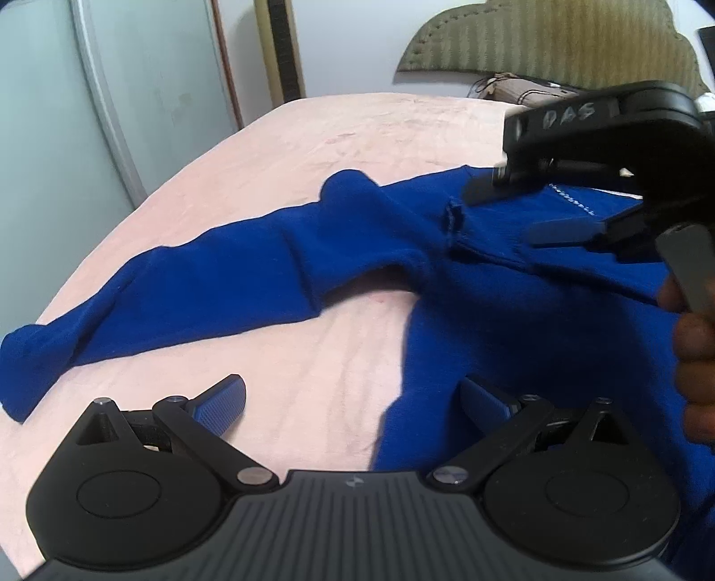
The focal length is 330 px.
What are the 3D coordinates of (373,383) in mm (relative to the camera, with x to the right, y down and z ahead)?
(10, 45, 168)

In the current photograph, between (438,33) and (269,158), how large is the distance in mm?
1155

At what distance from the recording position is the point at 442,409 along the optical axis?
138 mm

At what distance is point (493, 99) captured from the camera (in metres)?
1.058

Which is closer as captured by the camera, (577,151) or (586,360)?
(577,151)

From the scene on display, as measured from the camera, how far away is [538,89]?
0.888 meters

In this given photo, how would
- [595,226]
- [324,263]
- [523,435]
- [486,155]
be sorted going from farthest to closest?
[486,155] → [324,263] → [595,226] → [523,435]

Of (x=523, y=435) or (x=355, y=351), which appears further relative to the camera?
(x=355, y=351)

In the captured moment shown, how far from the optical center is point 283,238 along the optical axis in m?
0.254

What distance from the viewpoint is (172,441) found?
0.074 meters

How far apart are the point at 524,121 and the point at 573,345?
0.122 metres

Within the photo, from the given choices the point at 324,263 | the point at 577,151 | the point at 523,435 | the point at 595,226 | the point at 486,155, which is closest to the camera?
the point at 523,435

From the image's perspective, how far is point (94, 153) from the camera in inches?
23.63

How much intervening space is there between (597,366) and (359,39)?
1.438 metres

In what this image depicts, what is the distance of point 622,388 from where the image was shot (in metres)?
0.132

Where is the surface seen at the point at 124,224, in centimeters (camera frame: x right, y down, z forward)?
(-28.4, -9.0, 33.6)

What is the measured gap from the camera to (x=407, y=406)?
14.3 centimetres

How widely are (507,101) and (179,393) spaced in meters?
1.265

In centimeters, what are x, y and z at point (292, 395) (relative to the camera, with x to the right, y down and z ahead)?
(-3.2, 5.1, 16.7)

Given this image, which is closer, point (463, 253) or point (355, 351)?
point (355, 351)

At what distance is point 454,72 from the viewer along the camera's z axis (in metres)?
1.142

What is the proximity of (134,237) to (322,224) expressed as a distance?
0.725 feet

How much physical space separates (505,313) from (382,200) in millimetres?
128
